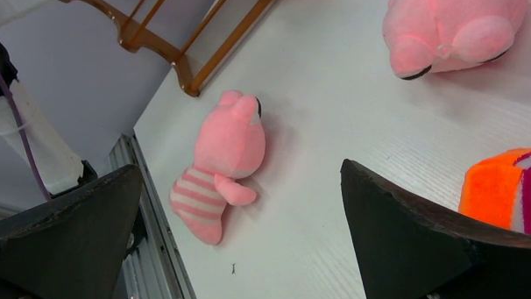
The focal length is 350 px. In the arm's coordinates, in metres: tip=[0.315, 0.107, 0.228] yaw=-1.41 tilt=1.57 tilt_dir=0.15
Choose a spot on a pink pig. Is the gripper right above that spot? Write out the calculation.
Pink pig: pixel (230, 148)
Where the gripper would land: (430, 275)
Offset right in the image ≈ -0.160 m
Offset up in the image ≈ 0.168 m
Image right, in the arm's axes = (cos(yaw), sin(yaw)) = (cos(-1.41), sin(-1.41)) = (0.160, -0.987)
Image up, in the arm's axes = (-sin(yaw), cos(yaw)) = (0.987, 0.160)
Move = offset right × image right + offset up × image up = -0.160 × (0.160, -0.987) + 0.168 × (0.987, 0.160) = (0.140, 0.185) m
New position = tip + move = (0.315, 0.107) + (0.140, 0.185) = (0.455, 0.292) m
Length of the move = √(0.140² + 0.185²) = 0.232 m
Lined up (within 0.02 m)? 0.232 ≥ 0.02, so no
